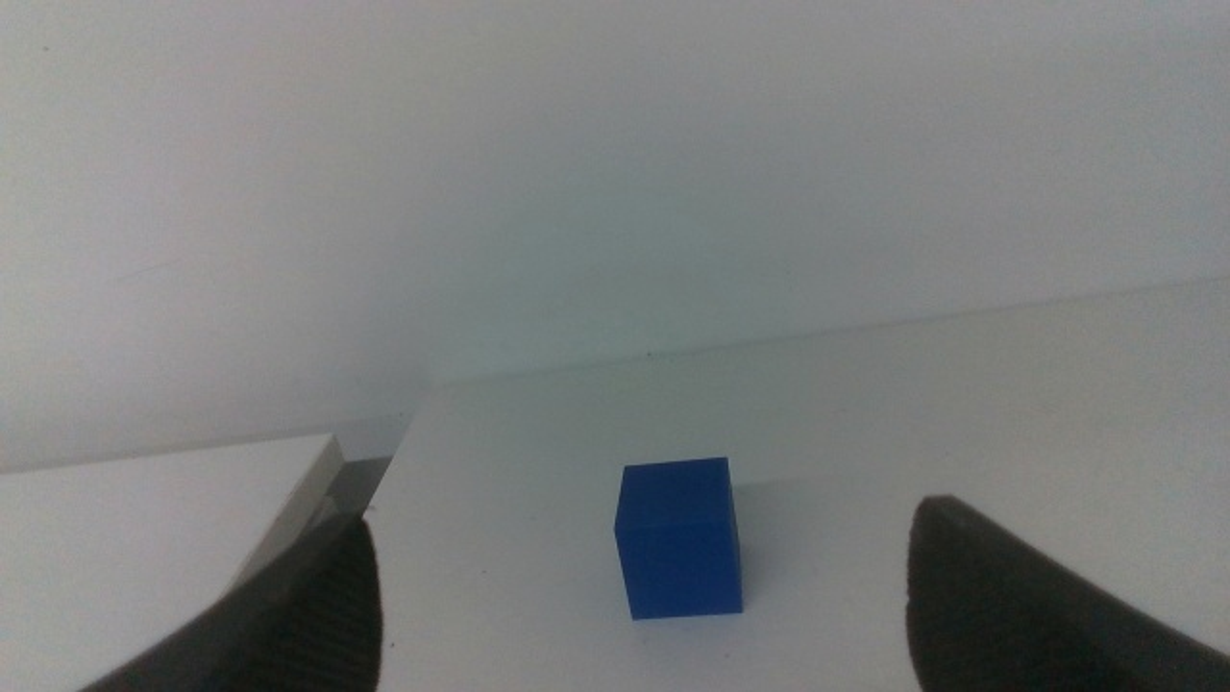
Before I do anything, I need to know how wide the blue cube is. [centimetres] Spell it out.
Five centimetres
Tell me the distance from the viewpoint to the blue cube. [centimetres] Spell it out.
Thirty-seven centimetres
